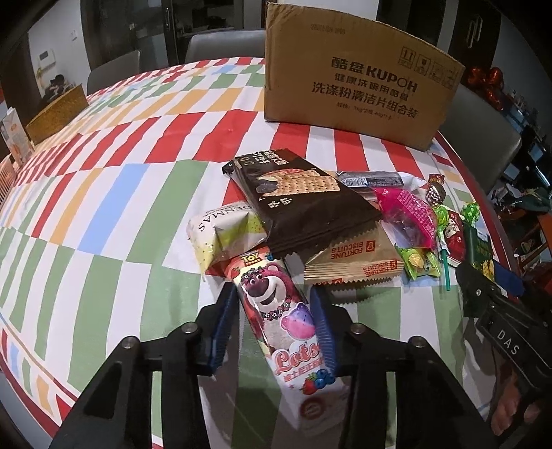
Need to know the nearer one: point x=258, y=231 or point x=311, y=346.
point x=311, y=346
In this picture, how far from the camera is the long pink bear-print packet at x=276, y=303? (Unit: cm)
10.3
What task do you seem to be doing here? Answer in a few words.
Picking up snack packets
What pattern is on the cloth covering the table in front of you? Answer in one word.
Stripes
Find the depth of the striped tablecloth at x=103, y=207. (Unit: cm)
15.6
Camera-to-spot at x=351, y=262 range? (Unit: cm)
11.0
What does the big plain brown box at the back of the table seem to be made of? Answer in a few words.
Brown cardboard
